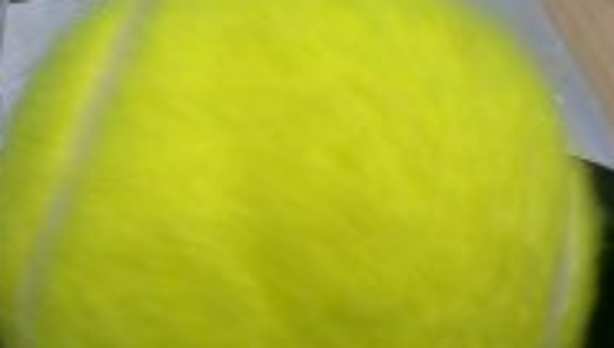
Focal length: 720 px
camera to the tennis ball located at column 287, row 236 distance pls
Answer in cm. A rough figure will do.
6 cm
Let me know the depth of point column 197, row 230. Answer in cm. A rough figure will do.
6 cm
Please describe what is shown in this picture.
The picture shows a slightly blurred close-up of a fuzzy yellow tennis ball with pale curved seams, with pale grey, dark and light brown areas visible behind it.
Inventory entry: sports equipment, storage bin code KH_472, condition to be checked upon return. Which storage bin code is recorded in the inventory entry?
The recorded storage bin code is KH_472.
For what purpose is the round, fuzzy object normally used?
It is normally struck back and forth with rackets in a game of tennis.
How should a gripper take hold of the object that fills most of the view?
The gripper should close on opposite sides of the ball with moderate, even pressure, so that it neither rolls away nor is squeezed excessively.
